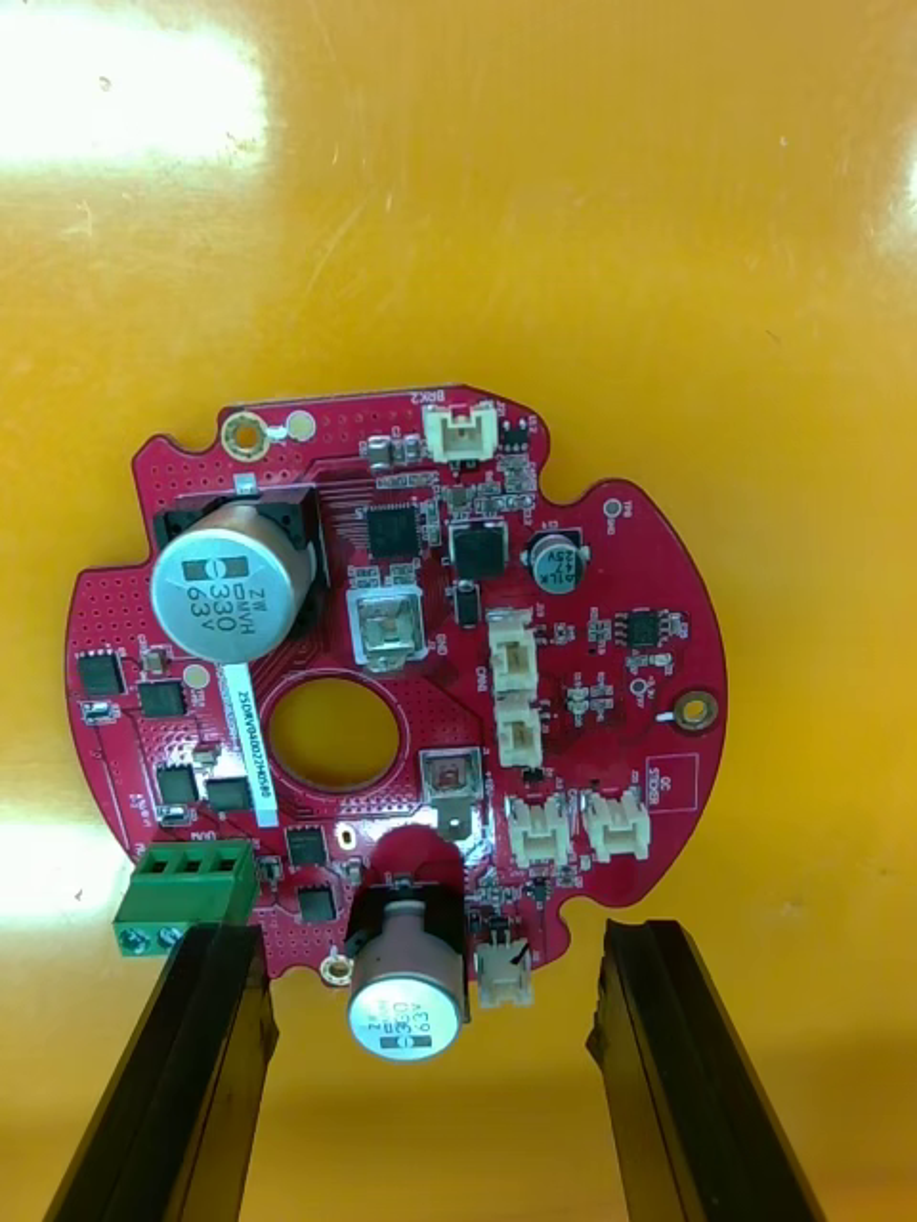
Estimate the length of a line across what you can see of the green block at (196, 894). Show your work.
Real size ≈ 1.8 cm
Endpoints: (120, 904), (257, 887)
Apparent size = √((257 - 120)² + (904 - 887)²) = 138 px
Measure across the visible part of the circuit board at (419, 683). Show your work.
Real size ≈ 8.9 cm
Endpoints: (70, 716), (723, 656)
Apparent size = √((723 - 70)² + (716 - 656)²) = 656 px
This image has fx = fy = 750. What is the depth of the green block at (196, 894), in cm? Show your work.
Distance = focal length × real size / apparent size = 750 × 1.8 / 138 = 9.8 cm
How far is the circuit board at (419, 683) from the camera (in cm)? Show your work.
Distance = focal length × real size / apparent size = 750 × 8.9 / 656 = 10.2 cm
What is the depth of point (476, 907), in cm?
11.3
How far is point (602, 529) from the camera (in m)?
0.094
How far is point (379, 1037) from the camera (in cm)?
10.0
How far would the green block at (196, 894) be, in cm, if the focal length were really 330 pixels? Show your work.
Distance = focal length × real size / apparent size = 330 × 1.8 / 138 = 4.3 cm
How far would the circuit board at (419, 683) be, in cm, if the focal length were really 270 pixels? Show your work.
Distance = focal length × real size / apparent size = 270 × 8.9 / 656 = 3.7 cm
